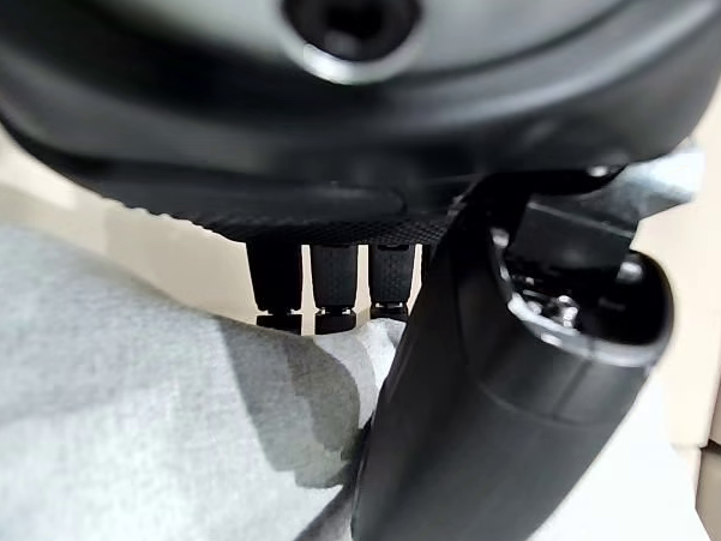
Query: Give me the direct distance from the spot at [300, 278] to the spot at [438, 313]. Use centimetres. No need to be exact.
Result: 8
Query: depth from camera for the spot at [202, 37]
Use centimetres. No need to be exact.
Result: 4
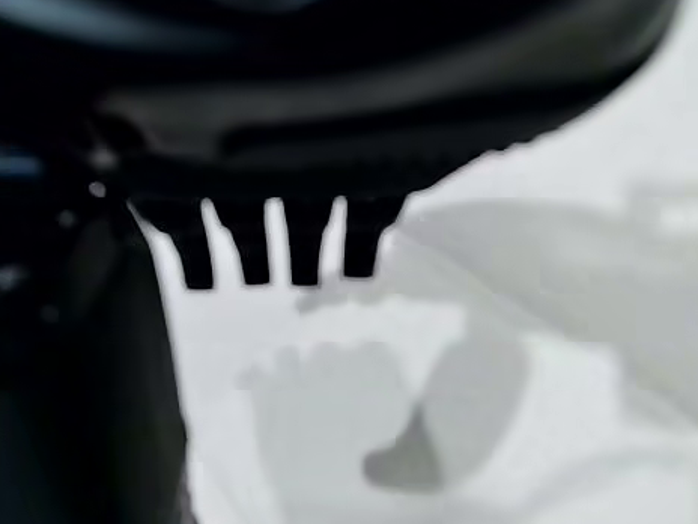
Query: Give me the direct distance from the spot at [334, 357] to the spot at [542, 63]. Use centimetres. No need to be exact.
Result: 22
Query: depth from camera for the spot at [367, 521]
Use centimetres. No need to be exact.
Result: 23
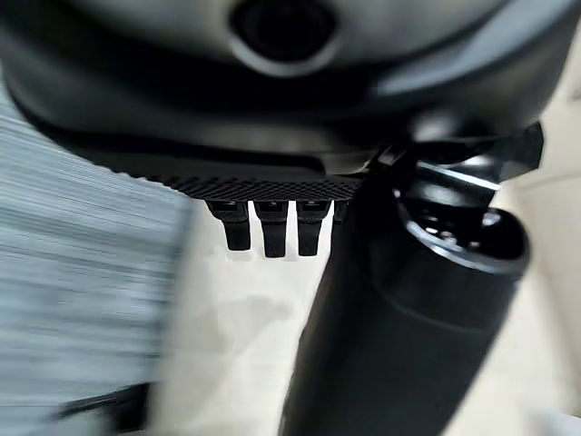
Query: Give me the direct distance from the spot at [174, 18] to the spot at [115, 104]. Use centimetres. No need to be exact.
Result: 2
Query: depth from camera for the spot at [512, 150]
Use centimetres. No need to be exact.
Result: 6
